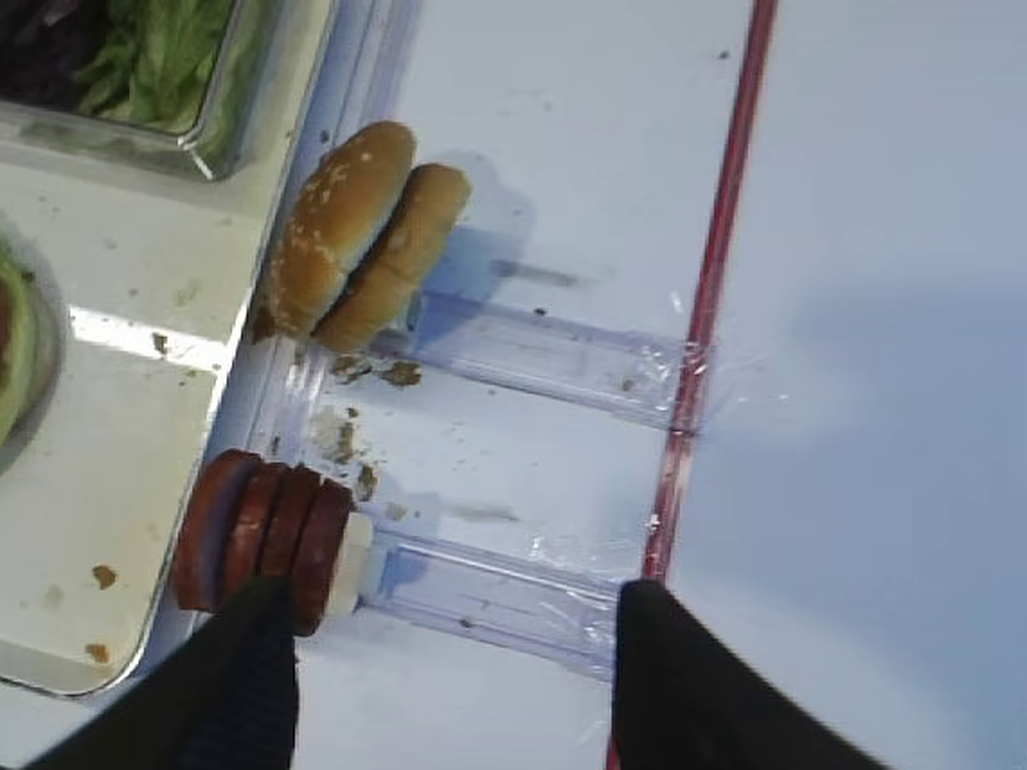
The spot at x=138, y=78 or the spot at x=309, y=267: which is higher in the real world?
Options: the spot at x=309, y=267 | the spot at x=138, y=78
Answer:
the spot at x=309, y=267
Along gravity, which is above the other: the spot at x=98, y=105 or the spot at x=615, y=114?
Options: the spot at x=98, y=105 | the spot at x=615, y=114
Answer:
the spot at x=98, y=105
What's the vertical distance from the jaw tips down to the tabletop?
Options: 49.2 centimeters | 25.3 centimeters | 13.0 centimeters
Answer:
25.3 centimeters
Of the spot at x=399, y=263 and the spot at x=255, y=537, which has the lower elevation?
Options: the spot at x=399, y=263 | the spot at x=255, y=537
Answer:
the spot at x=255, y=537
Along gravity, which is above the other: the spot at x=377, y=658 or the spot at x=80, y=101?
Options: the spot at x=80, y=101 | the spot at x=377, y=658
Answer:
the spot at x=80, y=101
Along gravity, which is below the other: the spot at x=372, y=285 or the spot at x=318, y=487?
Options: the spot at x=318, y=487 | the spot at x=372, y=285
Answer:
the spot at x=318, y=487
